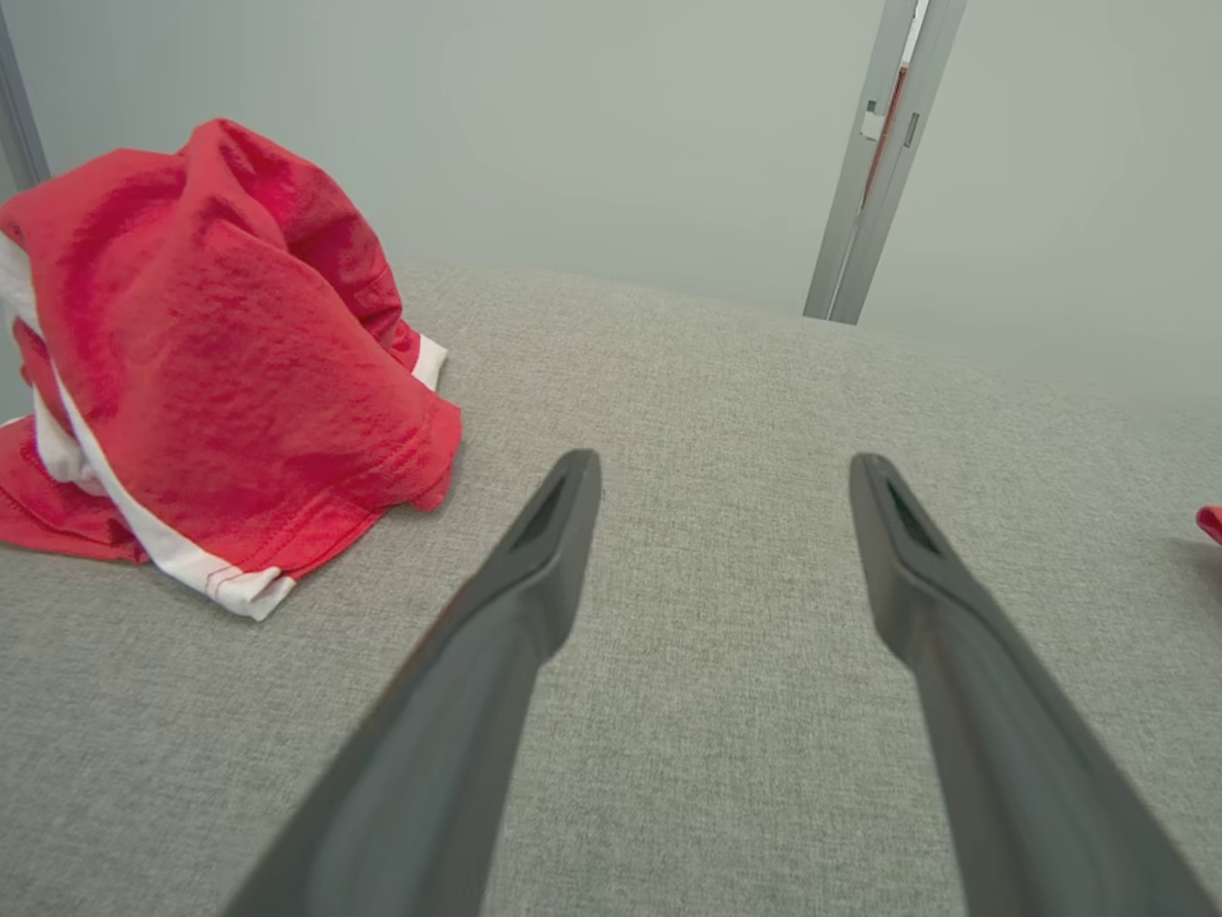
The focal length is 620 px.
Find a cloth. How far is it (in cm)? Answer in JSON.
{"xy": [238, 422], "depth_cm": 20.0}
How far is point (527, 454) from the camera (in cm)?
28.0
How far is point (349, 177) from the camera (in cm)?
74.2
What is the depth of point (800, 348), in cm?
41.7
